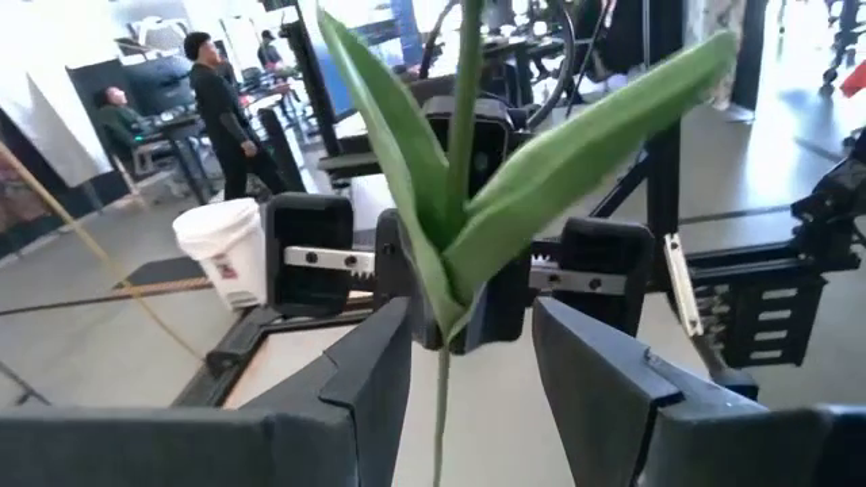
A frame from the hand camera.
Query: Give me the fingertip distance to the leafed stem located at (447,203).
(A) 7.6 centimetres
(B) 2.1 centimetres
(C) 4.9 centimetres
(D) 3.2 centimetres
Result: D
